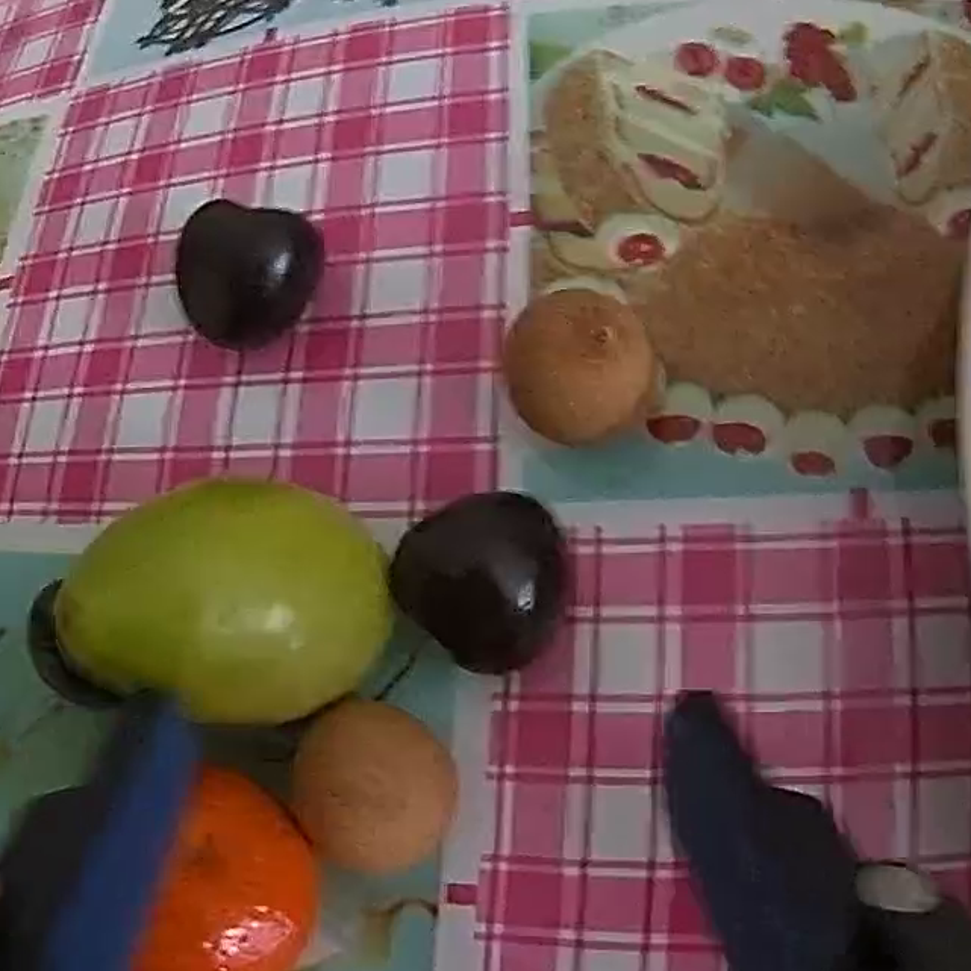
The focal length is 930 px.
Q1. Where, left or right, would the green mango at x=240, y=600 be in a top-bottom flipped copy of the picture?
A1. left

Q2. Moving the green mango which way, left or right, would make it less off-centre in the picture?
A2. right

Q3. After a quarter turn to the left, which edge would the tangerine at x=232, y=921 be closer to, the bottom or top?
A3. bottom

